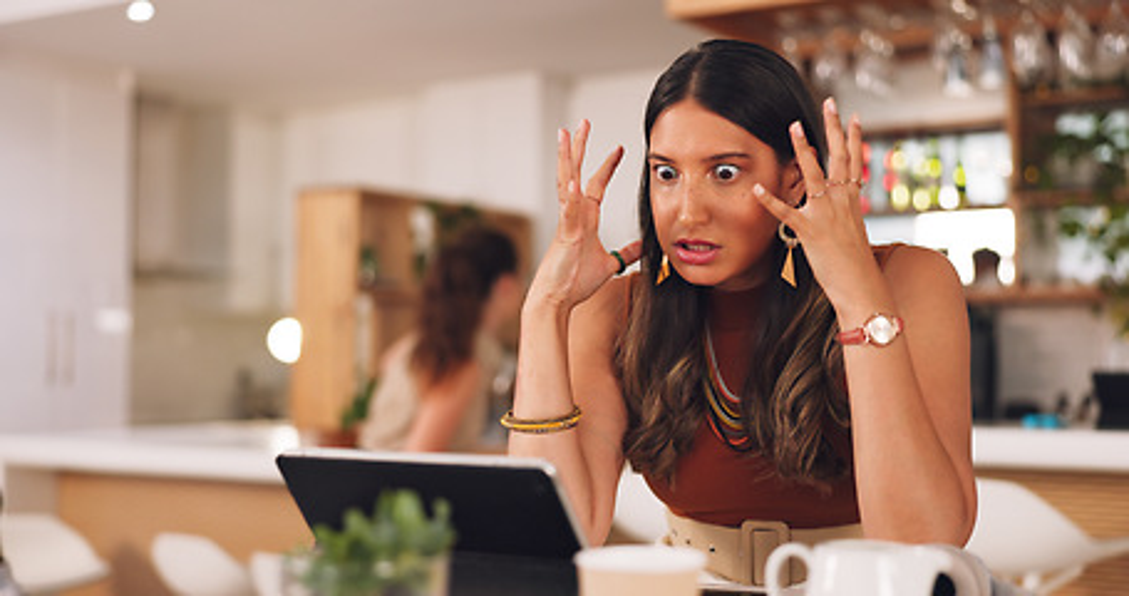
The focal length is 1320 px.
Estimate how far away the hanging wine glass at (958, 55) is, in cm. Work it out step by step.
Endpoints: (953, 23), (959, 97)
True span ≈ 21.0 cm
Apparent span = sqrt((959 - 953)^2 + (97 - 23)^2) = 74 px
Depth = focal length * true span / apparent span = 1320 * 21.0 / 74 = 374.6 cm
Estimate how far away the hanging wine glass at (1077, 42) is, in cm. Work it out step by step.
Endpoints: (1074, 7), (1073, 79)
True span ≈ 20.3 cm
Apparent span = sqrt((1074 - 1073)^2 + (79 - 7)^2) = 72 px
Depth = focal length * true span / apparent span = 1320 * 20.3 / 72 = 372.2 cm
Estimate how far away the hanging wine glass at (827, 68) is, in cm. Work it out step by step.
Endpoints: (837, 34), (817, 90)
True span ≈ 17.6 cm
Apparent span = sqrt((837 - 817)^2 + (90 - 34)^2) = 59 px
Depth = focal length * true span / apparent span = 1320 * 17.6 / 59 = 393.8 cm
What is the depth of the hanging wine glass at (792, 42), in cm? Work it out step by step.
Endpoints: (797, 11), (800, 74)
True span ≈ 18.8 cm
Apparent span = sqrt((800 - 797)^2 + (74 - 11)^2) = 63 px
Depth = focal length * true span / apparent span = 1320 * 18.8 / 63 = 393.9 cm
